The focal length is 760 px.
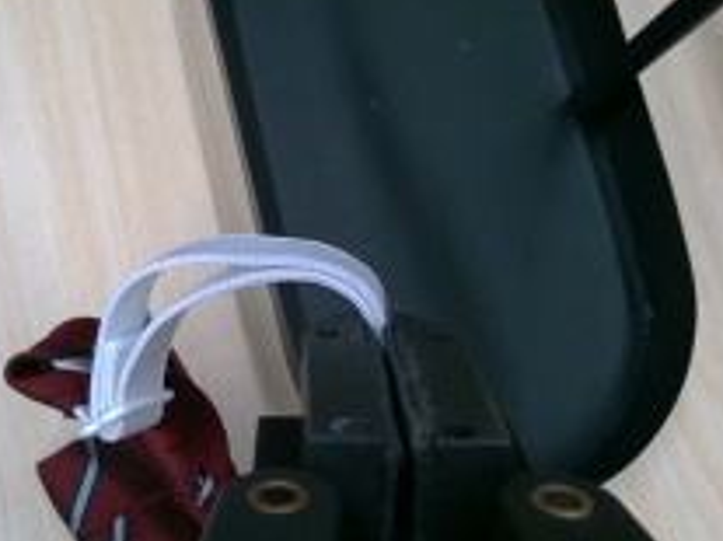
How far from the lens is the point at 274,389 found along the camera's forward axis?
282 millimetres

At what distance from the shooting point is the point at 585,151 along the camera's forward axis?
1.072ft

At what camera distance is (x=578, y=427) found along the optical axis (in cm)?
30.1

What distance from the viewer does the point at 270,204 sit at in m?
0.293

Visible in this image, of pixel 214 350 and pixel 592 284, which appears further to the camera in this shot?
pixel 592 284

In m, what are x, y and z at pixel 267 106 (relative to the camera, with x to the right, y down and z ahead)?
(-0.038, -0.065, 0.302)

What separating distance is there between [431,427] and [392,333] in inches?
1.21

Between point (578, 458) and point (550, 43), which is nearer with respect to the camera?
point (578, 458)

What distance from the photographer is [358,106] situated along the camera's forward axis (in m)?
0.310

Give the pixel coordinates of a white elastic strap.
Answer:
[211,270]

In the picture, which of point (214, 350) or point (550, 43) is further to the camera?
point (550, 43)

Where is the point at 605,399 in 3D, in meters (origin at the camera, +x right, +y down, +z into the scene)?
(0.096, 0.052, 0.306)

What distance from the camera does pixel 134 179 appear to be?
0.942ft

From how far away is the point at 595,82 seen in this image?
306mm

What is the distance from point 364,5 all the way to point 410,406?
0.265 m

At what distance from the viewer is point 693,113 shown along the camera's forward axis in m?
0.347

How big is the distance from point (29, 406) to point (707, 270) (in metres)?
0.278

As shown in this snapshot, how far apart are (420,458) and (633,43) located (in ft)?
0.789

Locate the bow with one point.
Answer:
(127, 476)
